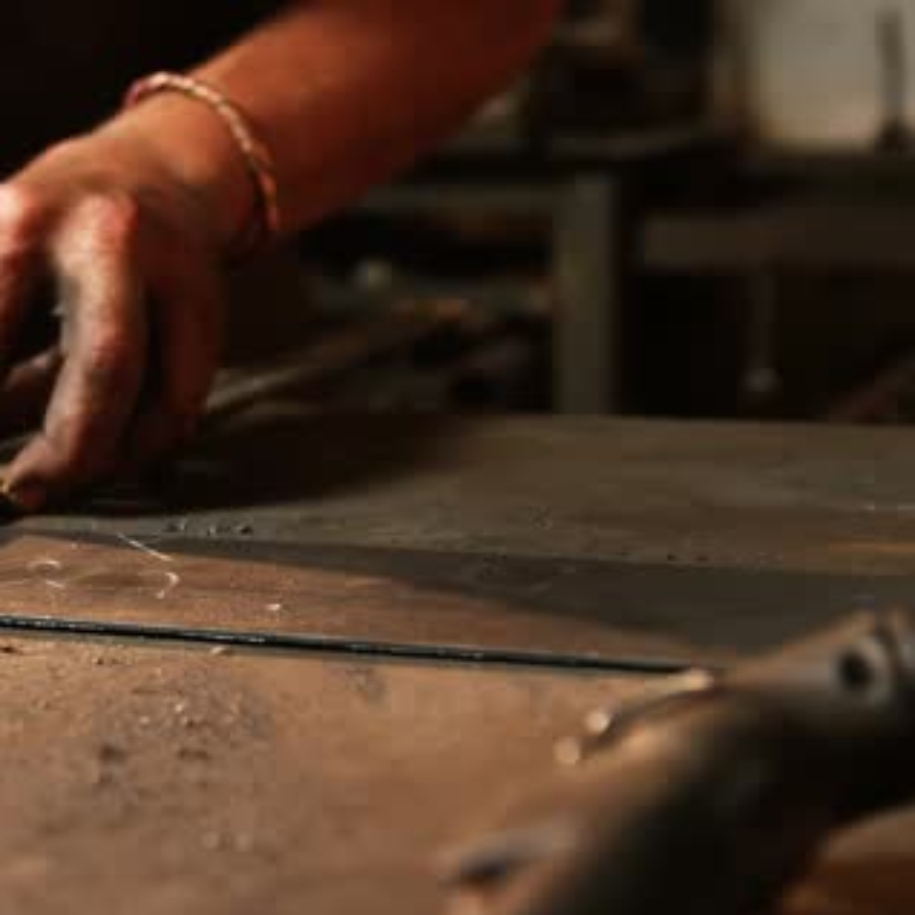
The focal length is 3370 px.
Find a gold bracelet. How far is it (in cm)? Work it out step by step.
Location: (246, 145)
Edge pixels: (174, 73), (280, 234)
Apparent span = √((280 - 174)² + (234 - 73)²) = 193 px
True span ≈ 6.3 cm
Distance = focal length × true span / apparent span = 3370 × 6.3 / 193 = 110.0 cm
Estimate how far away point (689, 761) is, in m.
0.633
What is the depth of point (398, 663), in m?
0.794
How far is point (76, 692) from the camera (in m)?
0.776
